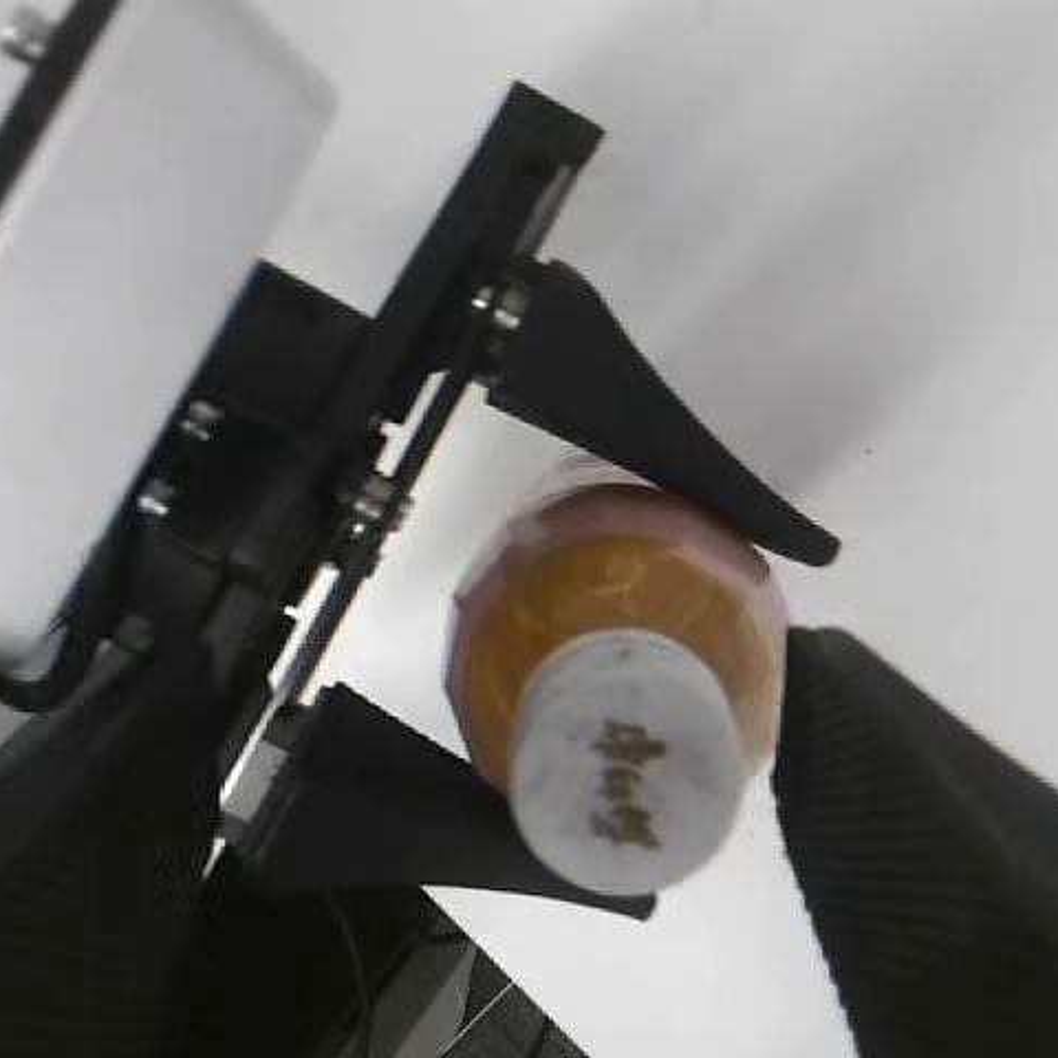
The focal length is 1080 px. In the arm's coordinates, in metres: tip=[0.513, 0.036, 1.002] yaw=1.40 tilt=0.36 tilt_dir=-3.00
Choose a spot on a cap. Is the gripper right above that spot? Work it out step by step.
Cap: at (631, 761)
Spot straight below the gripper: (531, 623)
Offset right in the picture ≈ 0.015 m
Offset up in the picture ≈ -0.010 m
Picture right, in the arm's axes = (cos(yaw), sin(yaw)) = (cos(1.40), sin(1.40)) = (0.170, 0.985)
Picture up, in the arm's axes = (-sin(yaw), cos(yaw)) = (-0.985, 0.170)
Move = offset right × picture right + offset up × picture up = 0.015 × (0.170, 0.985) + (-0.010) × (-0.985, 0.170) = (0.012, 0.013) m
Goal = tip + move = (0.513, 0.036) + (0.012, 0.013) = (0.525, 0.049) m
Length of the move = √(0.012² + 0.013²) = 0.018 m
Lined up (within 0.02 m)? 0.018 < 0.02, so yes
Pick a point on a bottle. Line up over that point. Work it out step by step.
Bottle: at (618, 655)
Spot straight below the gripper: (531, 623)
Offset right in the picture ≈ 0.013 m
Offset up in the picture ≈ 0.002 m
Picture right, in the arm's axes = (cos(yaw), sin(yaw)) = (cos(1.40), sin(1.40)) = (0.170, 0.985)
Picture up, in the arm's axes = (-sin(yaw), cos(yaw)) = (-0.985, 0.170)
Move = offset right × picture right + offset up × picture up = 0.013 × (0.170, 0.985) + 0.002 × (-0.985, 0.170) = (0.000, 0.013) m
Goal = tip + move = (0.513, 0.036) + (0.000, 0.013) = (0.513, 0.049) m
Length of the move = √(0.000² + 0.013²) = 0.013 m
Lined up to begin with (within 0.02 m)? 0.013 < 0.02, so yes
